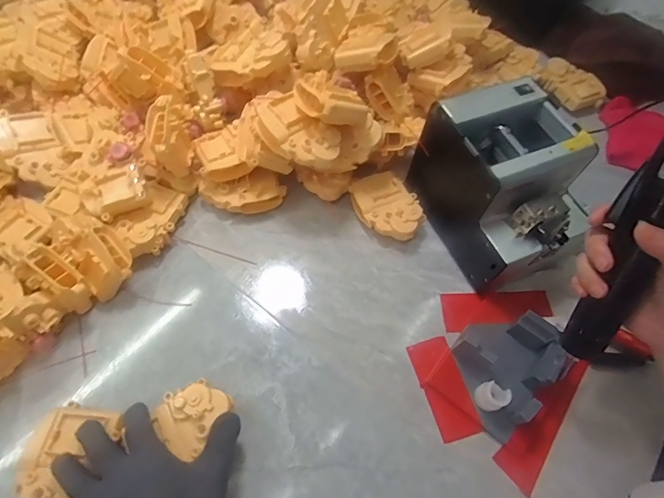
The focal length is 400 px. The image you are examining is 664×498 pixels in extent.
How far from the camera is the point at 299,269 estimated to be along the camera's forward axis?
47.9 centimetres

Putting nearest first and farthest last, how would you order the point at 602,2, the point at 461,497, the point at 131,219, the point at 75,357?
the point at 461,497 → the point at 75,357 → the point at 131,219 → the point at 602,2

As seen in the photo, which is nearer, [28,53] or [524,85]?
[524,85]

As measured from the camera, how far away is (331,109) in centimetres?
41.0

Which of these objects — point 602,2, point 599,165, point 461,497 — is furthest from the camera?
point 602,2

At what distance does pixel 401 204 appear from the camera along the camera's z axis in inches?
19.54

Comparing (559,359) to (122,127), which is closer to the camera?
(559,359)

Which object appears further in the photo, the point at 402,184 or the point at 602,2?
the point at 602,2

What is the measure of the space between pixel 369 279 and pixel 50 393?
351 mm

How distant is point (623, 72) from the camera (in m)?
0.630

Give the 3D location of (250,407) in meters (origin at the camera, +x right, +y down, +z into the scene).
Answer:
(-0.081, 0.158, 0.398)

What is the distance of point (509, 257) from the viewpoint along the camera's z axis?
1.355 feet

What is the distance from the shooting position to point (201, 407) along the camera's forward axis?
1.187 feet

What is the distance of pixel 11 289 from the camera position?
0.414 meters

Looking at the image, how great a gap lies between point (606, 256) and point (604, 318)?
57mm

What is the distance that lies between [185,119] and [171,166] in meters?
0.065

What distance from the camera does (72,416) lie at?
0.360m

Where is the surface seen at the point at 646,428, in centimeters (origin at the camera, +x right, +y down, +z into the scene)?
(32.6, 18.5, 41.5)

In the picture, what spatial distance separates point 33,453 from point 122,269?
17.5cm

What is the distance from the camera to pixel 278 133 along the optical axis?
432mm

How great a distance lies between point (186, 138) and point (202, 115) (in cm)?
3.9

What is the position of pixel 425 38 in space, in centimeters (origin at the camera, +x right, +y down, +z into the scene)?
(12.0, -26.9, 51.1)

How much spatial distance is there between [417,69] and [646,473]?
20.38 inches
